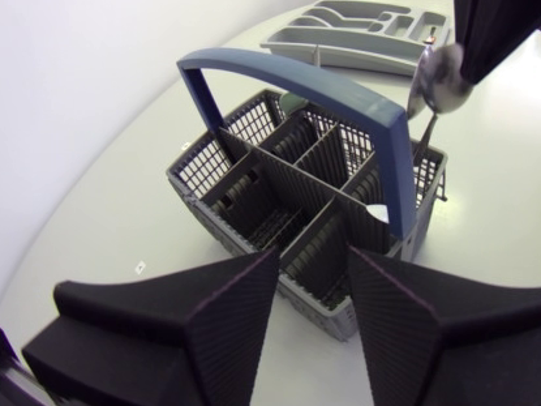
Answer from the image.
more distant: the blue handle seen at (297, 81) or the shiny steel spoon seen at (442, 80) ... the blue handle
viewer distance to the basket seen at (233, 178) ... 27.3 centimeters
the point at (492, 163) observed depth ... 29.6 centimeters
